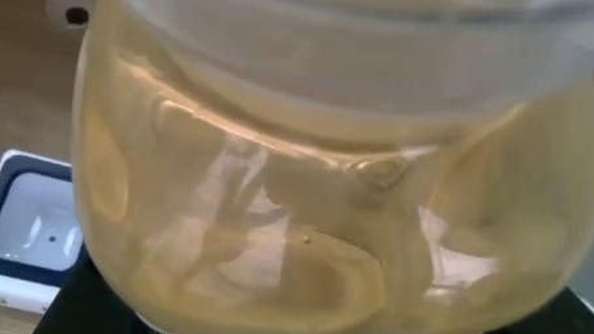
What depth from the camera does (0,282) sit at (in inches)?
11.19

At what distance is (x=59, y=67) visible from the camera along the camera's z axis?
1.418 feet

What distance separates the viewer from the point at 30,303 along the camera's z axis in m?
0.297

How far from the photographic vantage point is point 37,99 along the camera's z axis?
0.410m

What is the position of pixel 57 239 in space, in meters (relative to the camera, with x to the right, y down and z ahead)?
(-0.182, 0.055, 0.308)

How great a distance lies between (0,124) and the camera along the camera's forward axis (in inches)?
15.25

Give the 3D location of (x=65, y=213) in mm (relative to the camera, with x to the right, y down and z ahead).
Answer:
(-180, 36, 316)

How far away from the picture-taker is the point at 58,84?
424mm

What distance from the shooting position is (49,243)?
30.5cm

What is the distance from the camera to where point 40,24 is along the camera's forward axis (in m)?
0.445

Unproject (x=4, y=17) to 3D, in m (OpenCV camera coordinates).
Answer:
(-0.317, -0.163, 0.432)

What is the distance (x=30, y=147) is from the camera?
0.388m
